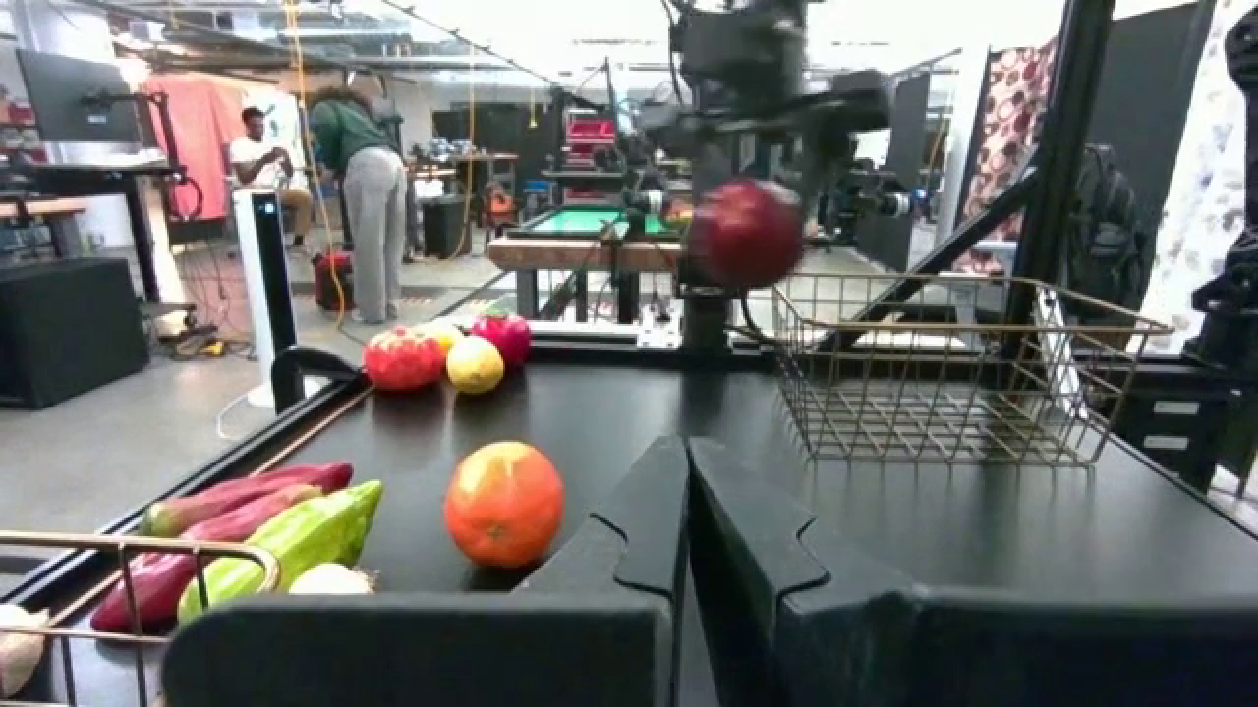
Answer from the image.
Operator: Pulled directly away from the camera, would the yellow fruit at (474,362) lead the way ahead of the green pepper at (311,537)?
Robot: yes
Operator: To stretch a string straight from the camera to one object, which needs the shorter string, the green pepper at (311,537) or the yellow fruit at (474,362)?
Robot: the green pepper
